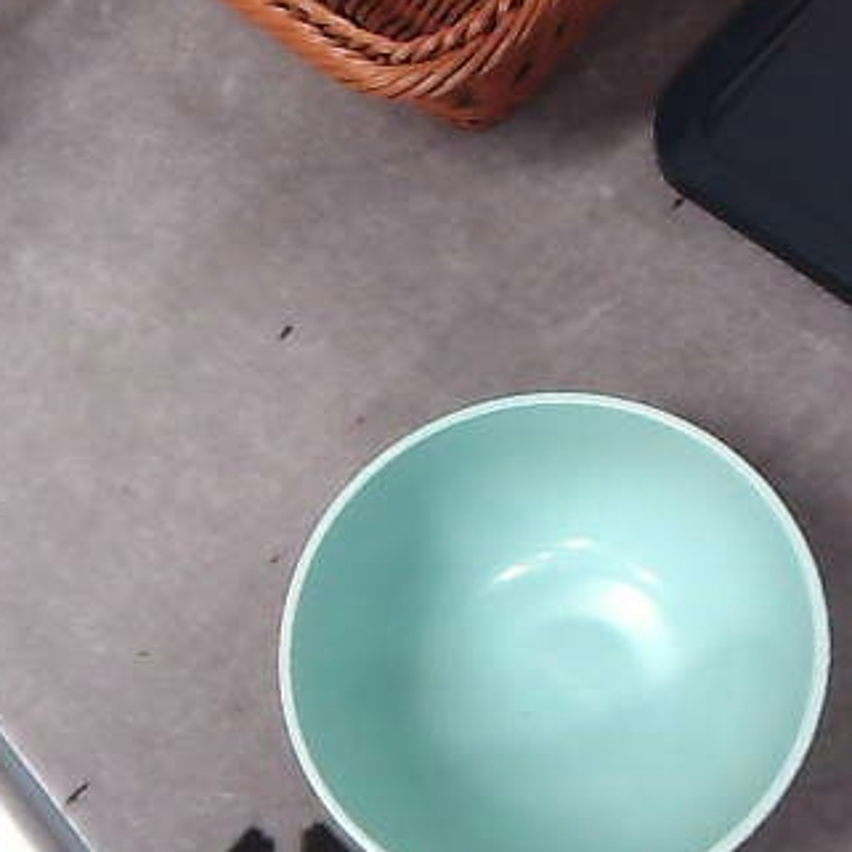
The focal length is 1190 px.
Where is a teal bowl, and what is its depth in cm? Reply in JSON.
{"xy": [553, 651], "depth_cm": 31.9}
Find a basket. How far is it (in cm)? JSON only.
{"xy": [457, 33], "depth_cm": 31.4}
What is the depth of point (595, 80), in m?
0.368
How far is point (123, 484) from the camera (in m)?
0.386
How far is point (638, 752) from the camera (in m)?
0.300
